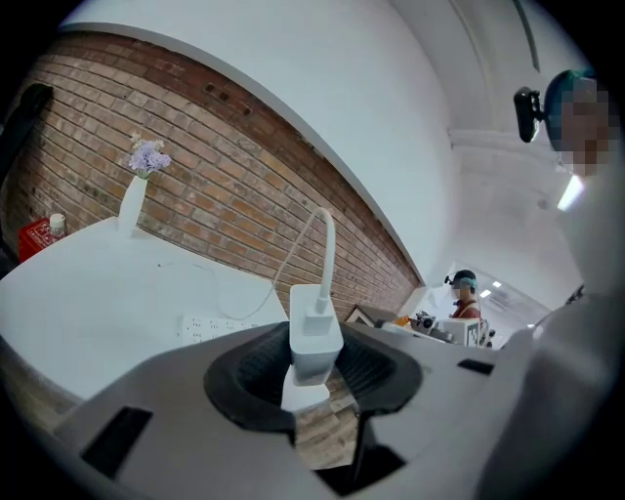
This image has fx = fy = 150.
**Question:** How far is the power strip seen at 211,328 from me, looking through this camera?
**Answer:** 12.2 inches

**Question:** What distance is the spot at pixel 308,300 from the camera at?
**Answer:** 4.0 inches

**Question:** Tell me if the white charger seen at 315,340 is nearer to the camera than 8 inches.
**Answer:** Yes

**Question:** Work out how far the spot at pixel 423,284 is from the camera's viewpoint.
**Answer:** 85.0 inches

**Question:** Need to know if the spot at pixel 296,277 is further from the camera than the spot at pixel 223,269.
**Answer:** Yes

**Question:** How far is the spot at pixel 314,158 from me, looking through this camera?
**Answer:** 26.0 inches

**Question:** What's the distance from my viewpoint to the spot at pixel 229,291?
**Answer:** 19.3 inches

